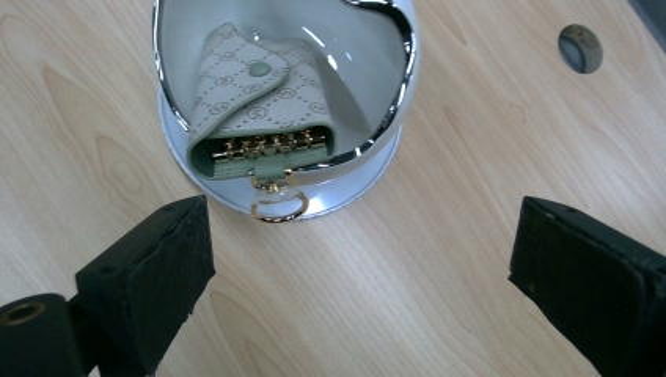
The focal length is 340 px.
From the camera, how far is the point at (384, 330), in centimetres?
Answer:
24.1 centimetres
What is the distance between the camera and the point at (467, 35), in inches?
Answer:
11.5 inches
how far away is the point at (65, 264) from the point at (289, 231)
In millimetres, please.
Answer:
138 millimetres
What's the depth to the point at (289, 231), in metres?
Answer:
0.237 metres
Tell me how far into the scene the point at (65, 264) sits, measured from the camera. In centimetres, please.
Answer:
20.7 centimetres
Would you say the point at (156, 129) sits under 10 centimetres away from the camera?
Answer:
no
